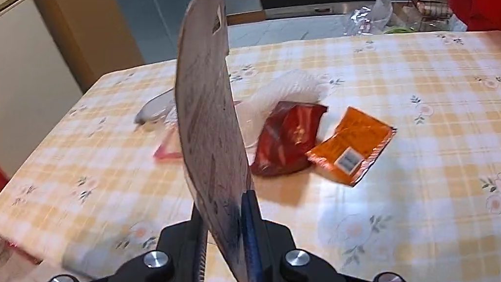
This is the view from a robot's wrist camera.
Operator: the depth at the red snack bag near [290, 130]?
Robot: It's 38.9 centimetres away.
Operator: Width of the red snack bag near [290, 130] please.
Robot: Just about 7.0 centimetres.
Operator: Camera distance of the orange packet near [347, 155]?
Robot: Roughly 35.9 centimetres.
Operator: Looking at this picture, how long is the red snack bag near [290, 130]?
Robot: Looks like 10.2 centimetres.
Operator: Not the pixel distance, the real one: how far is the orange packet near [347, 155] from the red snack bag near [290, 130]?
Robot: Looks like 8.1 centimetres.
